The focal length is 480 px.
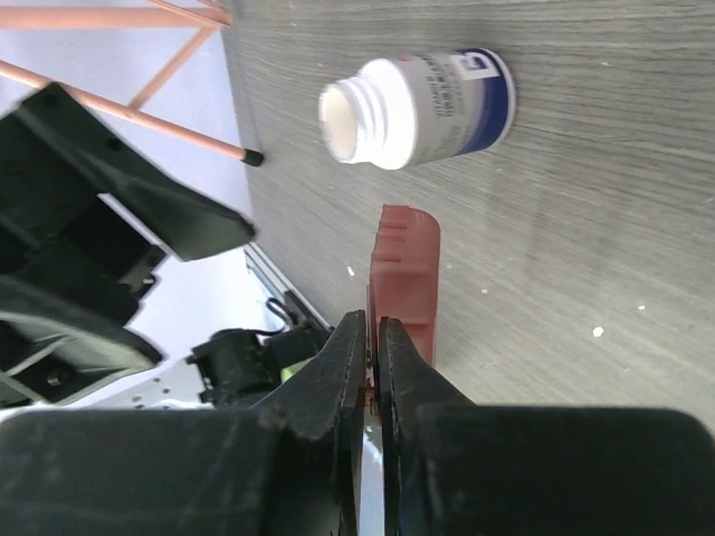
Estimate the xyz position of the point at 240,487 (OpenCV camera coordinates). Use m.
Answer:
(-0.007, 0.014, 0.031)

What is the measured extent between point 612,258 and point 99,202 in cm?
24.4

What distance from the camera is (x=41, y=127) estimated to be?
22.0 cm

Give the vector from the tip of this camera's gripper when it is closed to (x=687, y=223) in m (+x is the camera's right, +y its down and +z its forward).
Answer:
(0.120, -0.034, 0.026)

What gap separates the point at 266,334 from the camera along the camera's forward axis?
0.606 meters

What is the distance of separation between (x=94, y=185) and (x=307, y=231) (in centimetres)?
32.2

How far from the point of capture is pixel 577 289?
0.758 ft

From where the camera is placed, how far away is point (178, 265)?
82.1 centimetres

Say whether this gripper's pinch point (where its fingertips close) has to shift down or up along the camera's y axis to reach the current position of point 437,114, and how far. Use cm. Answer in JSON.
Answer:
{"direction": "up", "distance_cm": 8.5}

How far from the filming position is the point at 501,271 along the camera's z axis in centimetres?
27.8

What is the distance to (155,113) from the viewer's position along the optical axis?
2.324 feet

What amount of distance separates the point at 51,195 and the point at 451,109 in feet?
0.608

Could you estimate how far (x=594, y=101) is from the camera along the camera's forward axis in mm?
195

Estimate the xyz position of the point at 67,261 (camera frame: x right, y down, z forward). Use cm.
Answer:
(-13.3, -0.3, 22.7)

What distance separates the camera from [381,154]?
0.216 metres

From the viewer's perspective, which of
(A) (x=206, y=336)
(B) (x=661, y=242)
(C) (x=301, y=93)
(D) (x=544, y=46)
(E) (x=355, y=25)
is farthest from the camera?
(A) (x=206, y=336)

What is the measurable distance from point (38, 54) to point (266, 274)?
41.0cm

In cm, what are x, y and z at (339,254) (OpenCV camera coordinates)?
(-1.8, -1.4, 48.9)

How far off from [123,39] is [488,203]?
1.978ft

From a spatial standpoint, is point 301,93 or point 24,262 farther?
point 301,93

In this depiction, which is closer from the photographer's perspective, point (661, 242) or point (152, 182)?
point (661, 242)

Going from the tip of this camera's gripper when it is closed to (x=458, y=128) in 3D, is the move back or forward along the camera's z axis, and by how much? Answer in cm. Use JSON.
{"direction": "forward", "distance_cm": 7.0}

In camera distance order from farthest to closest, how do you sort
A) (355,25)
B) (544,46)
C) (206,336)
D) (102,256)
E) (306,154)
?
(206,336)
(306,154)
(355,25)
(102,256)
(544,46)

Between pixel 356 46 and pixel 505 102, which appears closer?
pixel 505 102

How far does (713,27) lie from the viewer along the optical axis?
0.150 metres

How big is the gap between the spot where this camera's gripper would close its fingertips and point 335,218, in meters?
0.329

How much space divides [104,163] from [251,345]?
36.9 cm
